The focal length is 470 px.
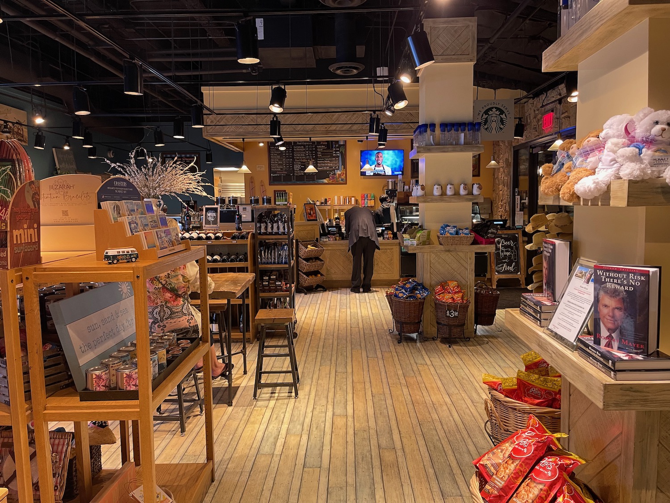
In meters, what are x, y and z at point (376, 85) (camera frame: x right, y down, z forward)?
(1.01, -4.00, 11.24)

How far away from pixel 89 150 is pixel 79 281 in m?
13.5

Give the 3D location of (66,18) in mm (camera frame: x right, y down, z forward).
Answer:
(-3142, -2726, 5445)

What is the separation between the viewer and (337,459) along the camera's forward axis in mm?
3111

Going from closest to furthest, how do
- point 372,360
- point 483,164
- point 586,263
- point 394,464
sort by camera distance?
1. point 586,263
2. point 394,464
3. point 372,360
4. point 483,164

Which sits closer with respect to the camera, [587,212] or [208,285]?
[587,212]

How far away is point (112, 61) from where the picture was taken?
10023 millimetres

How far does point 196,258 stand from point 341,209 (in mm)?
11024

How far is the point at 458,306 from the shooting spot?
213 inches

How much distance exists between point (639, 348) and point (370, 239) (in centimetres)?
716

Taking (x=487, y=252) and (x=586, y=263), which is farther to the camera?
(x=487, y=252)

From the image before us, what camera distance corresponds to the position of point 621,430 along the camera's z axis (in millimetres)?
1642

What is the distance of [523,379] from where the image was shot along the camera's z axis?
2797mm

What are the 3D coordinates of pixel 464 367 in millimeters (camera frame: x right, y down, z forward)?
(1346, 1200, 4832)

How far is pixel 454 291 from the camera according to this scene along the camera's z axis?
5.46 metres

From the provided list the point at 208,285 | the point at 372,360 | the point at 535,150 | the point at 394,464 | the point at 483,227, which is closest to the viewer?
the point at 394,464

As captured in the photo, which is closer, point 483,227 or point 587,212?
point 587,212

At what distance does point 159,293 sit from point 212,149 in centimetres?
1293

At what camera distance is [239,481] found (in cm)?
288

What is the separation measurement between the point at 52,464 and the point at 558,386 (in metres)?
2.60

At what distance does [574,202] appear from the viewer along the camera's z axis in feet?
5.17

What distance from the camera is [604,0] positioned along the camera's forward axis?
58.6 inches

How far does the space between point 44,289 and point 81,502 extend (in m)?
0.97
